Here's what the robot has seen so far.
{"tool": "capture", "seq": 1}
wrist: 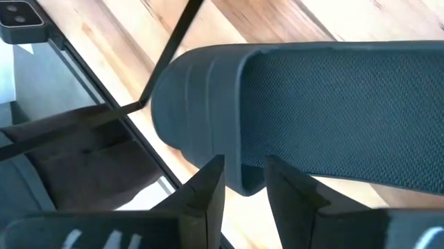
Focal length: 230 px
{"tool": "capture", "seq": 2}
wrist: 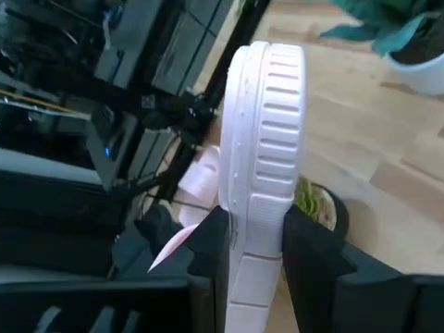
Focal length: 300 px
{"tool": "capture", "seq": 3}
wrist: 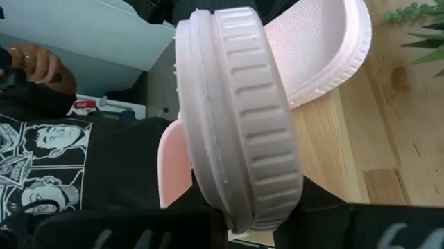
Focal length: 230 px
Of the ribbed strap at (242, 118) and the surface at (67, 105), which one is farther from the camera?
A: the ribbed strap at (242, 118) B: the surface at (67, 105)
B: the surface at (67, 105)
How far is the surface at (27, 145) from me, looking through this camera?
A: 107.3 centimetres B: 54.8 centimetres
B: 54.8 centimetres
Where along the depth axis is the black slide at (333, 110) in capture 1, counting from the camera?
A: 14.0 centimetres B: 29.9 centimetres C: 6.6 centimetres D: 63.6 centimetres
A: 14.0 centimetres
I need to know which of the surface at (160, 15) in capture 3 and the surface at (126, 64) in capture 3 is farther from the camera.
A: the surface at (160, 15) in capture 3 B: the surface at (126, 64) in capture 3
B: the surface at (126, 64) in capture 3
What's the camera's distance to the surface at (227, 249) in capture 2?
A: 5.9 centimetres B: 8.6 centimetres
B: 8.6 centimetres
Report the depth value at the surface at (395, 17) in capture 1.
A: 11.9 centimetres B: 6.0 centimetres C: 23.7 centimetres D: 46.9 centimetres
A: 11.9 centimetres
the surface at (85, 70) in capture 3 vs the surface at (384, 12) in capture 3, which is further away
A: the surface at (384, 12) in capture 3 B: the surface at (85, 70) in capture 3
B: the surface at (85, 70) in capture 3
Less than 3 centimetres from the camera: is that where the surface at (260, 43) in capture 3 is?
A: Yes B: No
B: No
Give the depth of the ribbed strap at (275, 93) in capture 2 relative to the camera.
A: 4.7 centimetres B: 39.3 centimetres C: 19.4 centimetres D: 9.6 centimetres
D: 9.6 centimetres
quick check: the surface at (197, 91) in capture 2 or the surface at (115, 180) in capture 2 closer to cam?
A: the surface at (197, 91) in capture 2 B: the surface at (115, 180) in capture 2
A: the surface at (197, 91) in capture 2
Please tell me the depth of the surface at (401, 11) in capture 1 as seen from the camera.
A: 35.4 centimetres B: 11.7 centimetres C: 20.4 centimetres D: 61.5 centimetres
B: 11.7 centimetres
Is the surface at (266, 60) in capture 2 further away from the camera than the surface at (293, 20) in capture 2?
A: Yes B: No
B: No
